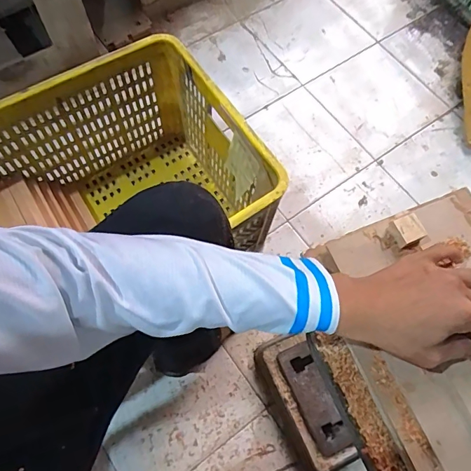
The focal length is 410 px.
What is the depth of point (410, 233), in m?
0.41
